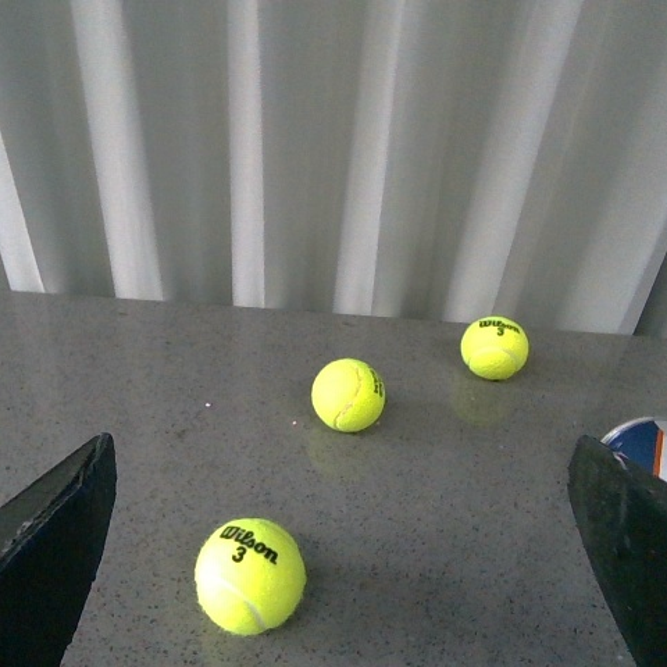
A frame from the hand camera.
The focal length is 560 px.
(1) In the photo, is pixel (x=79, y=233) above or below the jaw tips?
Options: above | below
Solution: above
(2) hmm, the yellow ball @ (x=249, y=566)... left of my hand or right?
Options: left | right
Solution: left
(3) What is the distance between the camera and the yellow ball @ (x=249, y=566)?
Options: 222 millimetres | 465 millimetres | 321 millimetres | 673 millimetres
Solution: 321 millimetres
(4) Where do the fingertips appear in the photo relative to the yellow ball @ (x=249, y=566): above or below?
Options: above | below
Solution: above
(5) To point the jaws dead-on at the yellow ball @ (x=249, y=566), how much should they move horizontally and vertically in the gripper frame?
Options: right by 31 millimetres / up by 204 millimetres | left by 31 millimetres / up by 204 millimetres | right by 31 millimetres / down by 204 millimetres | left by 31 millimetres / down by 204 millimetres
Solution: left by 31 millimetres / down by 204 millimetres
